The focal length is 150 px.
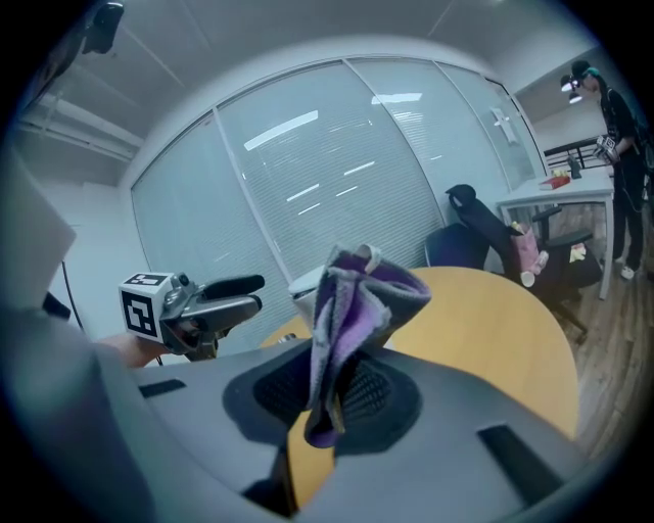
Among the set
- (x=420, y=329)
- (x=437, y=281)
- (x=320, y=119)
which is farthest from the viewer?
(x=320, y=119)

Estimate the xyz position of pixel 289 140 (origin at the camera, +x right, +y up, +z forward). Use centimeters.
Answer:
(-24.4, 75.3, 81.3)

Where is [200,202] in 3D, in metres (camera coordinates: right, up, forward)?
(-0.857, 0.385, 0.826)

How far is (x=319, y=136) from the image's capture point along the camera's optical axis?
2.685ft

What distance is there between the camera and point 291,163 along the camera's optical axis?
0.835 m

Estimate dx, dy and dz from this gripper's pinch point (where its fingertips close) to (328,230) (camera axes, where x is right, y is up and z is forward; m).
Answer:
(0.007, 0.228, 0.789)

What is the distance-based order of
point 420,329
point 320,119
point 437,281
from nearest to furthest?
point 420,329
point 437,281
point 320,119

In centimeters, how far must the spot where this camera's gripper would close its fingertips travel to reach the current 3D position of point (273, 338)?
72.6

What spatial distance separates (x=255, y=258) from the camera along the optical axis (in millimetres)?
890

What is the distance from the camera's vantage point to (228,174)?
81.6cm

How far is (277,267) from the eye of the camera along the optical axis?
902mm

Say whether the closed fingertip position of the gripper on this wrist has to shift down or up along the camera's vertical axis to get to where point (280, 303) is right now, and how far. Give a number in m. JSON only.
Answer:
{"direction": "down", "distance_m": 0.224}

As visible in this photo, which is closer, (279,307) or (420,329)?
(420,329)

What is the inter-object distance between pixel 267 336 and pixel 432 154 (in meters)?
1.734

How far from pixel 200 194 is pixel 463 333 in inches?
56.39

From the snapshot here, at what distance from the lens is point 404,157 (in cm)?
85.5

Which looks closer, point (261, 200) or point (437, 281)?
point (437, 281)

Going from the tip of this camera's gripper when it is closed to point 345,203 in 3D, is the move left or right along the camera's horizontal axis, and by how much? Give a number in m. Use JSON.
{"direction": "right", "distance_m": 0.110}

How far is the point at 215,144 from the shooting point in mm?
779

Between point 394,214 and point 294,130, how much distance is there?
0.838 m

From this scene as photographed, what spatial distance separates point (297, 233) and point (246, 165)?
1.821ft

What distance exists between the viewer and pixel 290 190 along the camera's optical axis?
85.6 centimetres

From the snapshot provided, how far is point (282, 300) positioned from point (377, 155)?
1.102 metres

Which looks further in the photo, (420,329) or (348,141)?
(348,141)

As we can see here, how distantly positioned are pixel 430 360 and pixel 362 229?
0.758 m

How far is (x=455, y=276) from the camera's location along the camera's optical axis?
0.478 metres

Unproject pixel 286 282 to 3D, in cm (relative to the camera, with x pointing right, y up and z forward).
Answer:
(-25.5, -13.7, 91.5)
